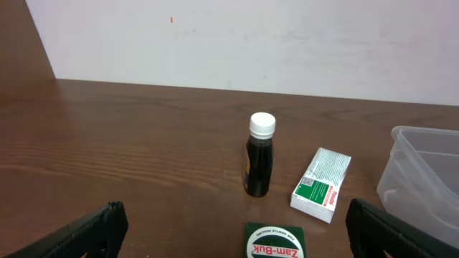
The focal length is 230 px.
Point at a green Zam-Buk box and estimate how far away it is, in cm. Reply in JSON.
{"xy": [275, 241], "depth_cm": 23.5}
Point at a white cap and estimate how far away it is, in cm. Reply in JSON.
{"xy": [262, 119], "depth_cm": 26.9}
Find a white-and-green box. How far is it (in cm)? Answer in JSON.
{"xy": [314, 196], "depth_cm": 28.4}
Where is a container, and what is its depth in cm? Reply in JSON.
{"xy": [418, 186], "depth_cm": 25.8}
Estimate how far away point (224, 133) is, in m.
0.45
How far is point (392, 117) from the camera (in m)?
0.52
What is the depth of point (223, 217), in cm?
28.6
